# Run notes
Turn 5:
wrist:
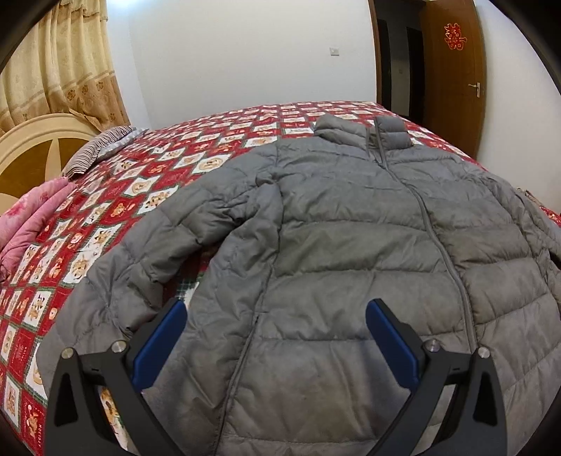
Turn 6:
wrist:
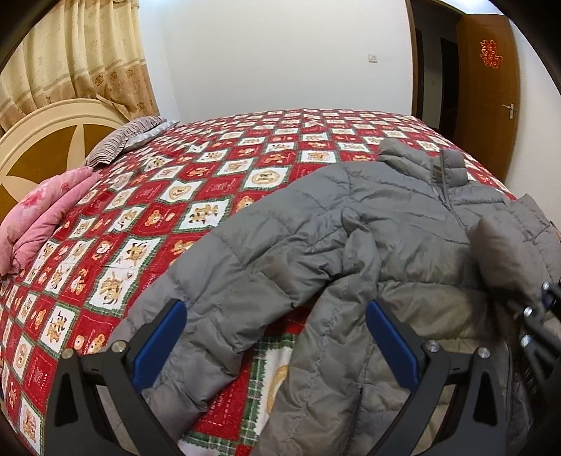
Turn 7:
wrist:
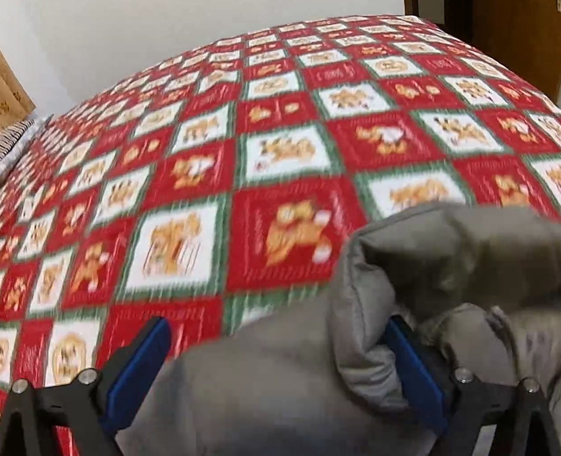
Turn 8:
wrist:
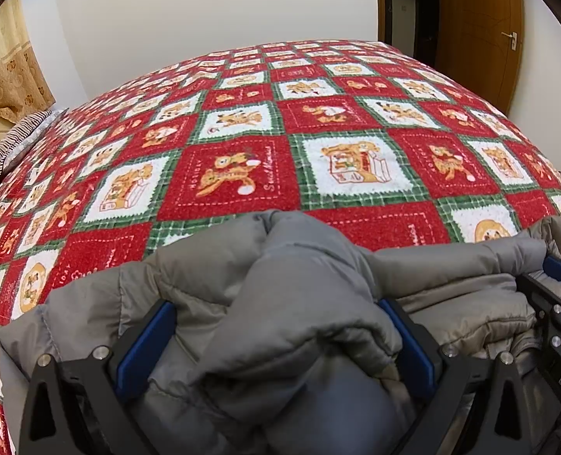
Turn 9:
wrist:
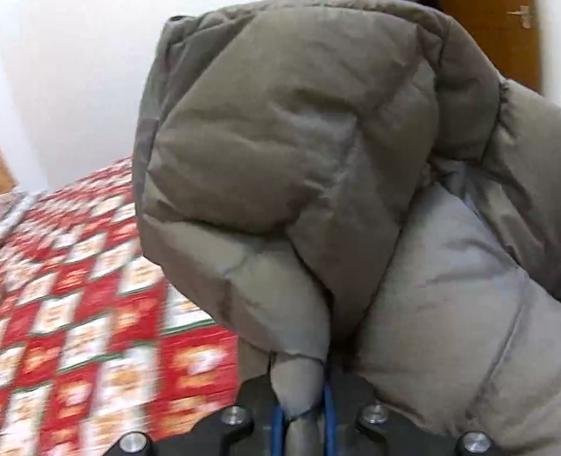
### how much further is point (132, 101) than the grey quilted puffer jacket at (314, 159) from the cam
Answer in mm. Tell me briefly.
1759 millimeters, approximately.

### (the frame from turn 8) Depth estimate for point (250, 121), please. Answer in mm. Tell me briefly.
Somewhere near 220 millimeters.

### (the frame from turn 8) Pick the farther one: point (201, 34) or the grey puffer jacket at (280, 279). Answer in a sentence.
Point (201, 34) is further.

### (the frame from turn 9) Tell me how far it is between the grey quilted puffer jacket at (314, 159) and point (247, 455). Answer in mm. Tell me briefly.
Best guess: 78 millimeters.

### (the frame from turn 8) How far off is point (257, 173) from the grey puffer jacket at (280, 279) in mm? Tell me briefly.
approx 105 millimeters

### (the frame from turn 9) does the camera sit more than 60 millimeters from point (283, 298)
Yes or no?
yes

